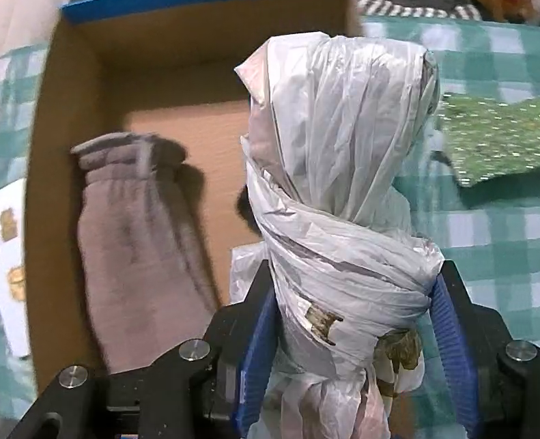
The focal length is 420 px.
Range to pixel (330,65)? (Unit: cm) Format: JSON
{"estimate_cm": 7.9}

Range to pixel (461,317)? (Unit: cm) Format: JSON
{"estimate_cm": 8.7}

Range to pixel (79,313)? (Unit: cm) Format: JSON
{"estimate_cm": 29.5}

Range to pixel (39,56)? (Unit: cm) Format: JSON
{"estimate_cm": 39.4}

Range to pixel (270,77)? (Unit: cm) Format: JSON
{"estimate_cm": 8.4}

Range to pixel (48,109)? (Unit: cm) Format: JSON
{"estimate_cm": 26.9}

